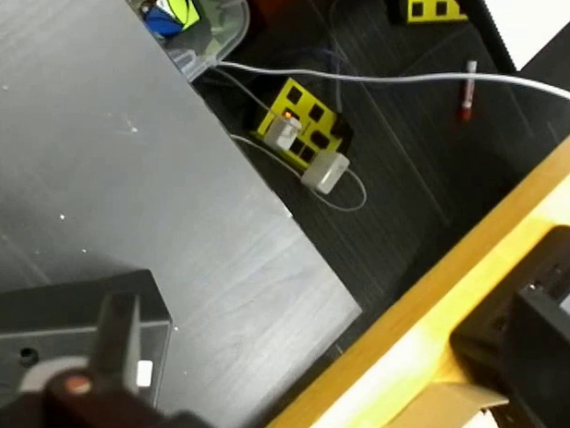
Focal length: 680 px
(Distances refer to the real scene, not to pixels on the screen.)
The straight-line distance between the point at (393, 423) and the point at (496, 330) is 0.084 metres.
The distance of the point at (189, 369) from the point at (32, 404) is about 0.289 metres.
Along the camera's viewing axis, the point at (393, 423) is 0.428 metres out.
